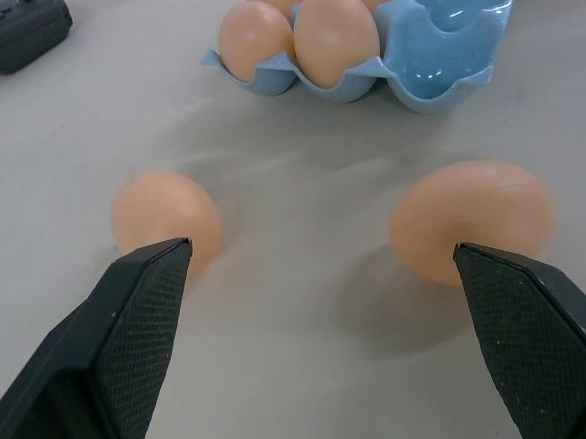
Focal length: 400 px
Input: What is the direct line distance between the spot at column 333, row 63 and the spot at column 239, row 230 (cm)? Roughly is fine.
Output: 9 cm
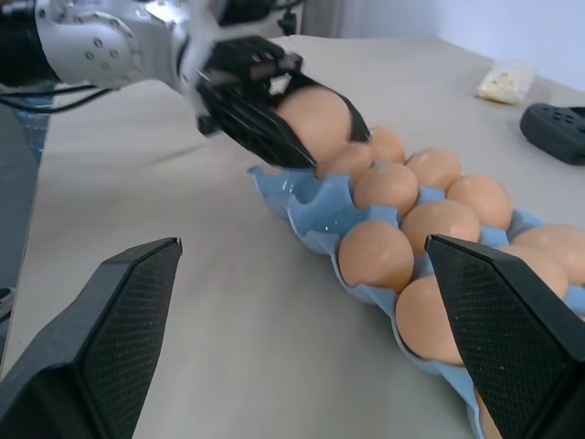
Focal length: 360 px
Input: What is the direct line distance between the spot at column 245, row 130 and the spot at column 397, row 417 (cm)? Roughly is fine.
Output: 16 cm
